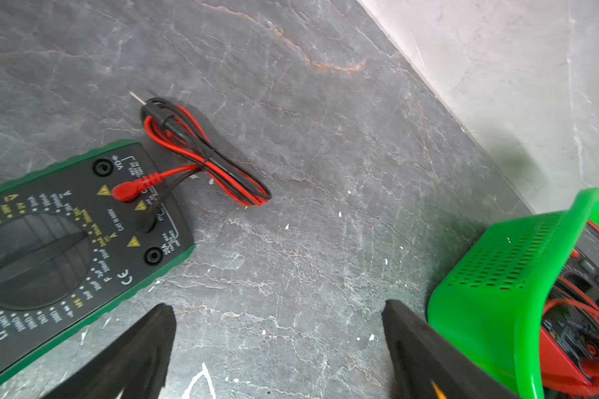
Input: Would telling the robot to swing its gripper rightward in the camera frame send it away from it or toward it, with respect to the green multimeter @ (29, 259)?
Output: Away from it
Input: If the camera had to face away from the basket @ (499, 276), which way would it rotate, left or right?
Output: Left
Input: Say someone nudges the basket @ (499, 276) straight away from the middle of the picture. Would it slide right or left?
Output: Right
Input: Suppose the green multimeter @ (29, 259) gets nudged to the right in the picture; would it end up more centred?
Output: Yes
